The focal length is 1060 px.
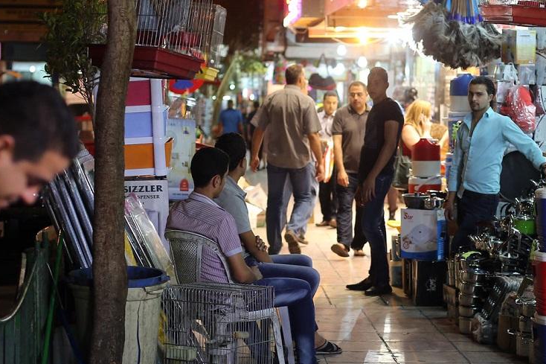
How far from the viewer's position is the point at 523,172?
9415 millimetres

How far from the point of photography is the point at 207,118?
2584cm

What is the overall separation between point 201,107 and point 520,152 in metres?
14.0

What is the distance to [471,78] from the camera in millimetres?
10115

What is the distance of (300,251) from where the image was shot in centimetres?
1261

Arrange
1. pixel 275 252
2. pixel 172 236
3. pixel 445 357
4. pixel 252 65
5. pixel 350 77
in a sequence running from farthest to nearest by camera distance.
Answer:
pixel 252 65
pixel 350 77
pixel 275 252
pixel 445 357
pixel 172 236

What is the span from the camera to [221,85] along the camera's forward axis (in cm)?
2882

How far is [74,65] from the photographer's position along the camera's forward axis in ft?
24.8

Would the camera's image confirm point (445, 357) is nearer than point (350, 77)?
Yes

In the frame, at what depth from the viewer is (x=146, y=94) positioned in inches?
302

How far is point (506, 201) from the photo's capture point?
9.40m

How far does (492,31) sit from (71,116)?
305 inches

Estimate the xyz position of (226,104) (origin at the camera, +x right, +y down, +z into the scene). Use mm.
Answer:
(-1587, -2660, 36497)

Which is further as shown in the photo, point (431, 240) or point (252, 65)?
point (252, 65)

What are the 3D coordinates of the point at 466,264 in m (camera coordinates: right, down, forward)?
(1.57, 0.67, 8.52)

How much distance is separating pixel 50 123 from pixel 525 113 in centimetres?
769

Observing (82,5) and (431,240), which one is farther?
(431,240)

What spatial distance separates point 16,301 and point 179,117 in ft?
19.2

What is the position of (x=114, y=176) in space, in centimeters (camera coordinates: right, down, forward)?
(-77, -3, 524)

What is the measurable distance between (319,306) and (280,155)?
8.51ft

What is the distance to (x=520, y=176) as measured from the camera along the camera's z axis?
9417 millimetres

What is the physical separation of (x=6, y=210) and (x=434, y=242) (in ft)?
16.5

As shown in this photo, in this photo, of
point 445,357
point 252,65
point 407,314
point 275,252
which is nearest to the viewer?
point 445,357
